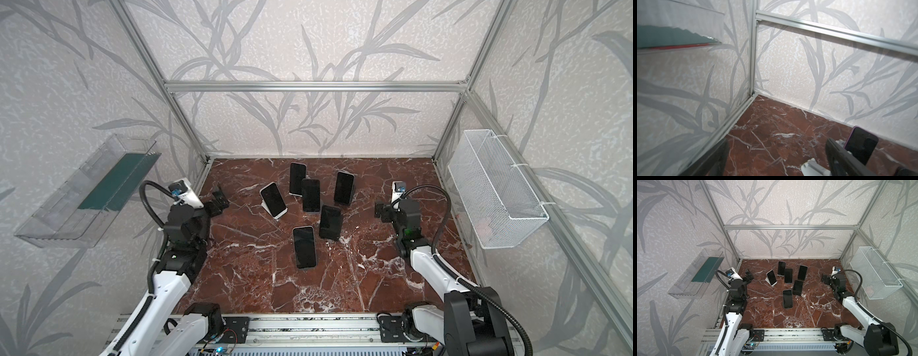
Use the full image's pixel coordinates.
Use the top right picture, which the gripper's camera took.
Is the white stand seen at <812, 167> still farther away than 5 centimetres along the line the tool tip is pointing?
Yes.

Is the tool tip left of the white stand seen at <812, 167>?
Yes.

Looking at the image, is the purple-edged phone seen at <860, 146> situated on the gripper's left or right?
right

